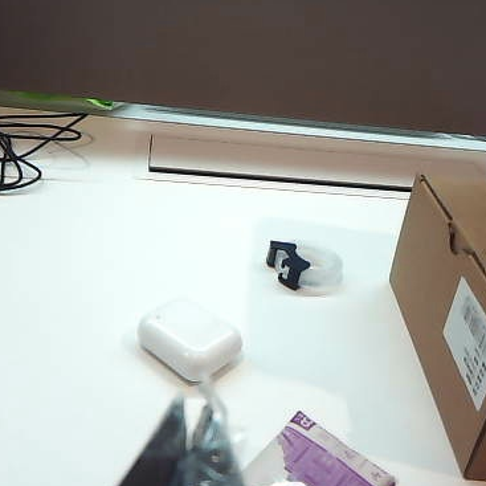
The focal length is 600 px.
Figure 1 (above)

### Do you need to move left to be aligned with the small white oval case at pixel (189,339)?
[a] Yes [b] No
a

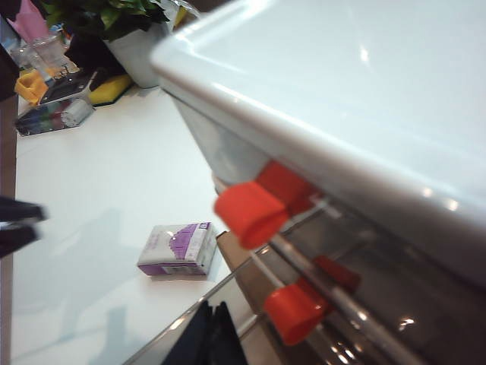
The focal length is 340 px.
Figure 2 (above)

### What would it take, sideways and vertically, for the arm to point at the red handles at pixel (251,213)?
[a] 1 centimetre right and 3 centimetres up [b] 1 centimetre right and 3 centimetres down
a

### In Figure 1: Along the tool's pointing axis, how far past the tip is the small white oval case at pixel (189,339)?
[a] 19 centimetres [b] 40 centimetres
a

